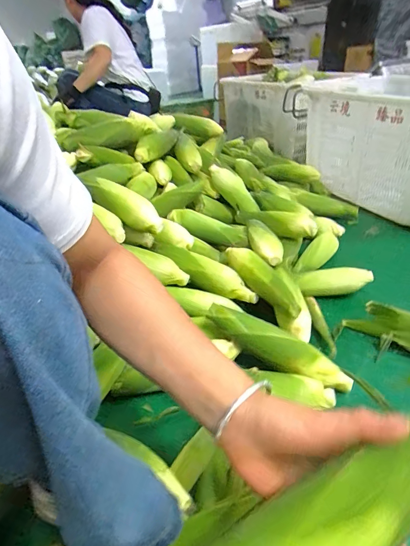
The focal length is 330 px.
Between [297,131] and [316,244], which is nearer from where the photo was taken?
[316,244]

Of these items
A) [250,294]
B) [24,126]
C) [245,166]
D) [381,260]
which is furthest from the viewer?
[245,166]

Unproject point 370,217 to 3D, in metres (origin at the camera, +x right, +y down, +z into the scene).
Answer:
(0.541, -0.180, 1.092)

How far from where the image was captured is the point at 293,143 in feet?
4.86

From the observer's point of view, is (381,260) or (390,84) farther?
(390,84)

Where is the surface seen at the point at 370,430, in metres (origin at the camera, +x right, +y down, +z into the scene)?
(0.106, 0.101, 0.214)

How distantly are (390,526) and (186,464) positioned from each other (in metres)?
0.29

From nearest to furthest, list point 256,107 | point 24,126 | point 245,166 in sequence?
point 24,126 < point 245,166 < point 256,107

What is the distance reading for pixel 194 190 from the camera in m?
0.86

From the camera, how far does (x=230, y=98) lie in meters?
1.79

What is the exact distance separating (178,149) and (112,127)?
0.20 m

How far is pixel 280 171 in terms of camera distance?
1284 millimetres

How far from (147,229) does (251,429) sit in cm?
51.2

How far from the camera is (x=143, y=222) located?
26.85 inches

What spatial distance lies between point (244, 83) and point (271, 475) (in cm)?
169.5

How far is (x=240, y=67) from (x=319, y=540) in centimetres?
253.9

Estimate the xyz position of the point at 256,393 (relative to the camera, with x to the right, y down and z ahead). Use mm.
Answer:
(41, 96, 266)

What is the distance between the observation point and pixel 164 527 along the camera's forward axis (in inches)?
10.08

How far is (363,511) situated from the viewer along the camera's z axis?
0.651 feet

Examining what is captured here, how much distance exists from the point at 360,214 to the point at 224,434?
103.8cm

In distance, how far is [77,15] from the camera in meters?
1.75

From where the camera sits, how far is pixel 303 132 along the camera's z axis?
1.38 meters

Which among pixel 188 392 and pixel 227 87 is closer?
pixel 188 392
